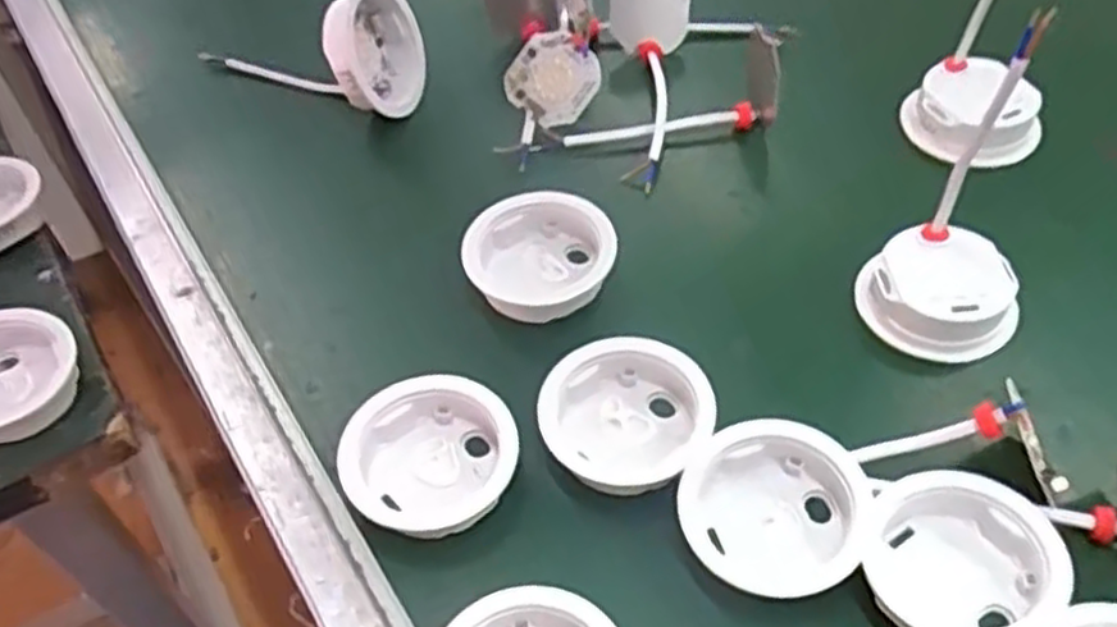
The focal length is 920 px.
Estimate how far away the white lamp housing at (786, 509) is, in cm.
36.7
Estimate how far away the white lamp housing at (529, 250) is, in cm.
45.3
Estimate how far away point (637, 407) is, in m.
0.381
